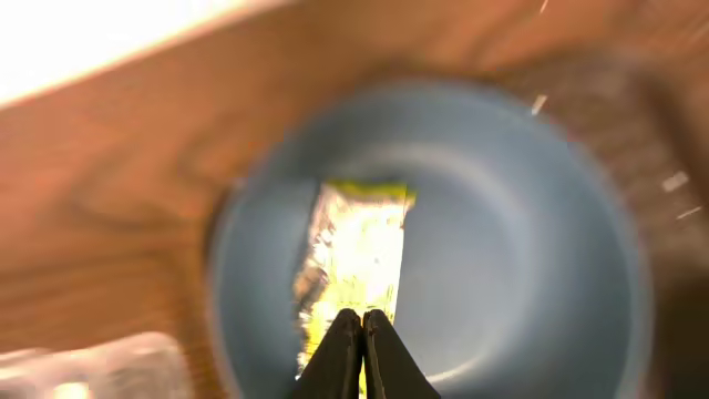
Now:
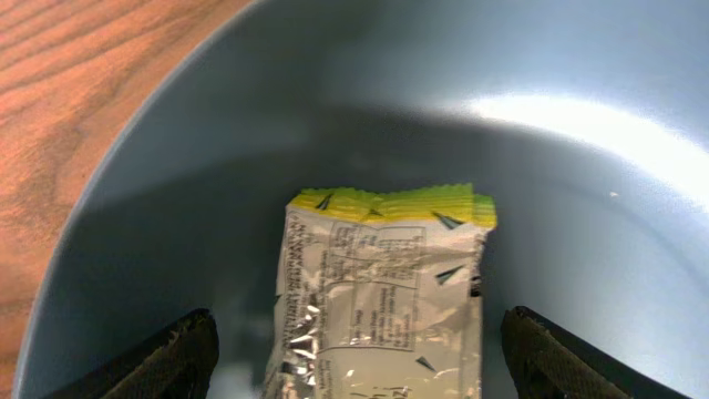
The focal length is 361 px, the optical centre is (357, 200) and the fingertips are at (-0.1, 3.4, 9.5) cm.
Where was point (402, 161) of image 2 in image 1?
[376, 172]
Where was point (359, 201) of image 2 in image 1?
[354, 186]
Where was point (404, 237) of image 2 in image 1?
[374, 202]
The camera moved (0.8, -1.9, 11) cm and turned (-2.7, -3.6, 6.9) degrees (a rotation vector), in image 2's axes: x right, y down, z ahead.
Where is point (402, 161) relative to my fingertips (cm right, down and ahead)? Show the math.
Same point in image 1: (376, 172)
Lens distortion: small, but there's too little parallax to triangulate reliably
Estimated depth ≈ 10.1 cm
Right of the camera = (x - centre x) · depth / focal length = (402 - 357) · 10.1 / 361 = 1.3 cm
Down from the camera = (y - centre y) · depth / focal length = (161 - 200) · 10.1 / 361 = -1.1 cm
From the fingertips = (right, down, depth) - fingertips = (1.3, -1.1, 10.1) - (-0.1, 3.4, 9.5) = (1.4, -4.5, 0.6) cm
Would the fingertips close on that exact spot? no
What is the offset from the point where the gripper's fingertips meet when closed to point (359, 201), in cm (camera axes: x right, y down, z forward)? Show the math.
Same point in image 1: (354, 186)
Lens distortion: small
Corrected for the turn = (354, 186) rotated by (2.7, 3.6, -6.9) degrees = (374, 168)
Disparity in y = 168 - 201 = -33 px
Pixels from centre = 168 - 200 = -32 px
Depth = (focal length · move down - pixels from centre · move ahead) / disparity = (361 · (-1.9) - (-32) · 11) / (-33) = (-685.9 - (-352)) / (-33) = -333.9 / (-33) = 10.1 cm
Right of the camera = (x - centre x) · depth / focal length = (359 - 357) · 10.1 / 361 = 0.1 cm
Down from the camera = (y - centre y) · depth / focal length = (201 - 200) · 10.1 / 361 = 0.0 cm
From the fingertips = (right, down, depth) - fingertips = (0.1, 0.0, 10.1) - (-0.1, 3.4, 9.5) = (0.2, -3.4, 0.6) cm
Would the fingertips close on that exact spot? no
